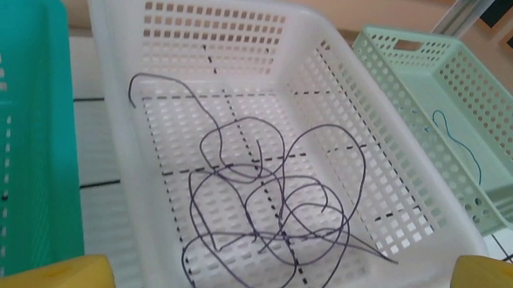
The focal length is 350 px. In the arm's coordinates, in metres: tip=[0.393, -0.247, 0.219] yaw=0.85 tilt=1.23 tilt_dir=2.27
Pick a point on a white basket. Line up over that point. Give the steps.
White basket: at (266, 58)
Spot straight below the gripper: below the picture
Error right in the picture ≈ 0.048 m
Error up in the picture ≈ 0.346 m
Picture right, in the arm's axes = (cos(yaw), sin(yaw)) = (cos(0.85), sin(0.85)) = (0.660, 0.751)
Picture up, in the arm's axes = (-sin(yaw), cos(yaw)) = (-0.751, 0.660)
Move = error right × picture right + error up × picture up = 0.048 × (0.660, 0.751) + 0.346 × (-0.751, 0.660) = (-0.228, 0.264) m
Goal = tip + move = (0.393, -0.247) + (-0.228, 0.264) = (0.165, 0.017) m
Distance to move = √((-0.228)² + 0.264²) = 0.349 m
Lined up to begin with (within 0.02 m)? 0.349 ≥ 0.02, so no
